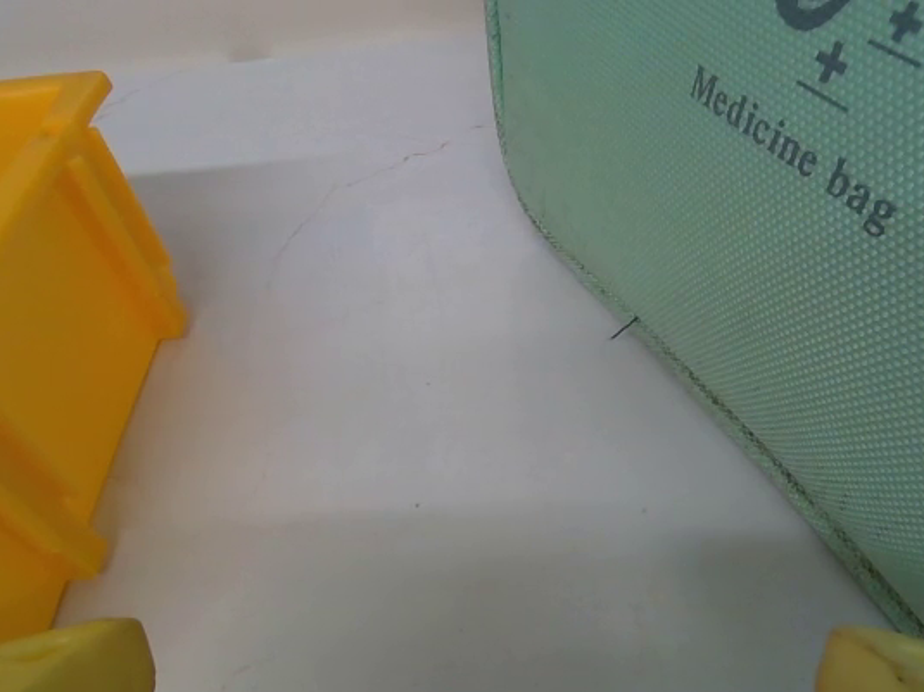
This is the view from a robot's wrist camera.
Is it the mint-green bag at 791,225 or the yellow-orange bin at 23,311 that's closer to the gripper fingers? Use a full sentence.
Between the mint-green bag at 791,225 and the yellow-orange bin at 23,311, the end effector is closest to the mint-green bag.
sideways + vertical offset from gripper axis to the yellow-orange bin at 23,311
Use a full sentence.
To center the yellow-orange bin at 23,311 on the tool axis, the gripper moves 0.109 m to the left and 0.023 m up.
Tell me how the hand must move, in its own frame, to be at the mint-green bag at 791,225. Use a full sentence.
The hand-frame displacement from the fingertips to the mint-green bag at 791,225 is 0.057 m to the right, 0.047 m up and 0.061 m forward.
